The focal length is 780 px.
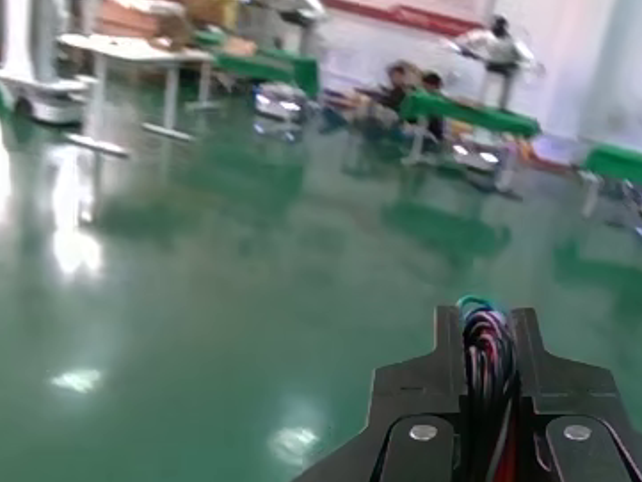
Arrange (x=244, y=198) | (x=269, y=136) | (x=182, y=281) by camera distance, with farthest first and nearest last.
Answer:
(x=269, y=136)
(x=244, y=198)
(x=182, y=281)

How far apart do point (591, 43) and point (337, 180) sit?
269.0cm

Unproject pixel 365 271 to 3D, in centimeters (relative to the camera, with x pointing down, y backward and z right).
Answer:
(15.1, -381.4, 22.8)

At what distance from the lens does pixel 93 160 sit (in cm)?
476.0

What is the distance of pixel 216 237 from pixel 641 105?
4291 millimetres

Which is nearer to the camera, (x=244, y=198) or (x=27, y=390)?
(x=27, y=390)

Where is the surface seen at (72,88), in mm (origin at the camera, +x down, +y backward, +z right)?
(-968, -5411, -1571)

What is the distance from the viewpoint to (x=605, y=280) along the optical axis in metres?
4.320

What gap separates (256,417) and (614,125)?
202.87 inches

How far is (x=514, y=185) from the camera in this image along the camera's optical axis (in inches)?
229.60

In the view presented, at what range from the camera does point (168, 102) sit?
588.8 centimetres

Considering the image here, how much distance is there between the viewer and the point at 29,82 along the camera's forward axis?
17.358 feet

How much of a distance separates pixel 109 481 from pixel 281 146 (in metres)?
3.904

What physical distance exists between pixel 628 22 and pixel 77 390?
5567 mm

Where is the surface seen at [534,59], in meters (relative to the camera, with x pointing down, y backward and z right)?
(-1.507, -6.441, 1.786)

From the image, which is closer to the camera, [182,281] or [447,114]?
[182,281]

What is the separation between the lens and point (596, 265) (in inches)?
177.65

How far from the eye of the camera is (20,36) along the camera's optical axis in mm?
5299

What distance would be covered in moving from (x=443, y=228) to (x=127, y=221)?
5.831 ft

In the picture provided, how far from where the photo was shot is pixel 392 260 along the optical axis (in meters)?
4.009

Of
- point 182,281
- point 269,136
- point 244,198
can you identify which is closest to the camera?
point 182,281

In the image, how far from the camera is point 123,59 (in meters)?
5.105

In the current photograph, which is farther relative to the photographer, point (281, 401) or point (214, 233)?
point (214, 233)
